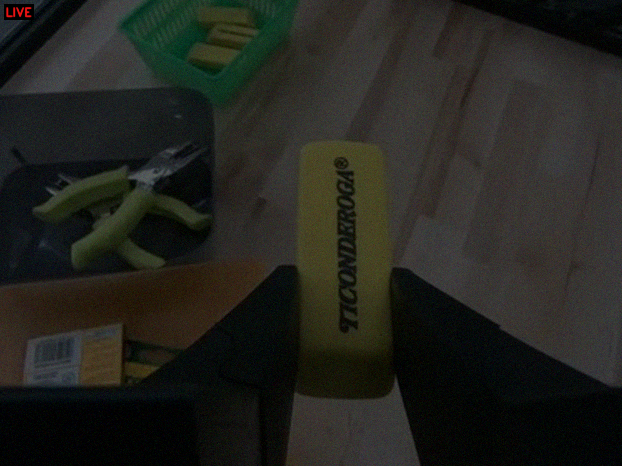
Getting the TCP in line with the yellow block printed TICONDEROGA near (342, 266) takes 0.0 inches left and 0.4 inches up.
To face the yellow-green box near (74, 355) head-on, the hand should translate 6.3 inches left and 5.8 inches down.
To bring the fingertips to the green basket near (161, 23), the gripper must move 5.5 inches left, 2.5 inches up and 15.2 inches forward.
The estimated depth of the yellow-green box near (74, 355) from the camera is 12.6 inches.
